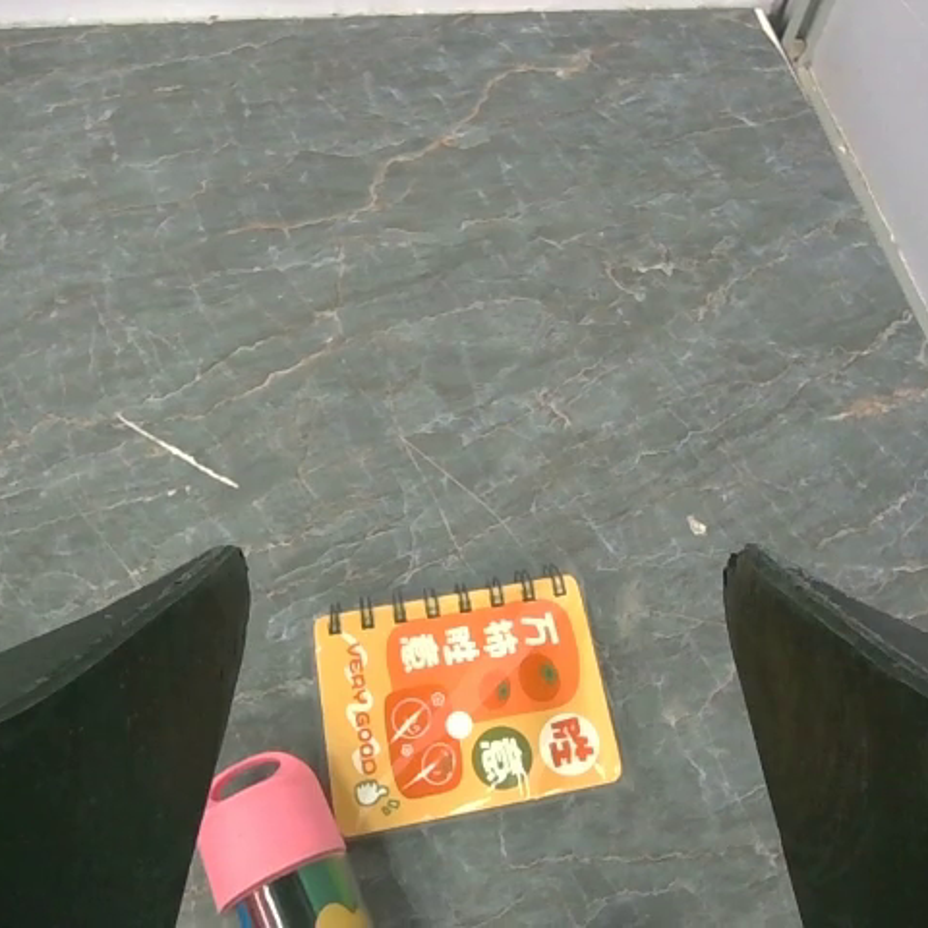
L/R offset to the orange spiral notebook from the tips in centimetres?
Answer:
0.7 to the left
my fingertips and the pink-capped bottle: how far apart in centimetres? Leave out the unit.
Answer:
16.2
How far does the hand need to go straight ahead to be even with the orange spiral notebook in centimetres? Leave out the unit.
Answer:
4.8
